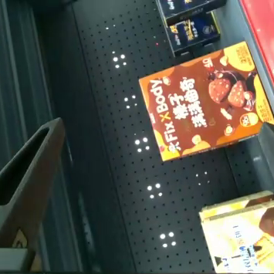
teleop here, will the brown snack box at (208, 100) fit between the pads at 39 centimeters open?
[A] Yes
[B] No
Answer: [A] Yes
What is the depth value of the perforated back panel at (115, 154)?
[A] 63 centimeters
[B] 42 centimeters
Answer: [A] 63 centimeters
What's the length of the vector from the yellow box at (254, 239) to the brown snack box at (208, 100)?
[A] 21 centimeters
[B] 31 centimeters
[C] 46 centimeters
Answer: [A] 21 centimeters
What distance separates the brown snack box at (208, 100) from the camera?
[A] 24 centimeters
[B] 58 centimeters
[C] 37 centimeters
Answer: [C] 37 centimeters
So how far away from us is the yellow box at (254, 239) in this picture?
[A] 8 centimeters
[B] 35 centimeters
[C] 74 centimeters
[D] 17 centimeters
Answer: [B] 35 centimeters
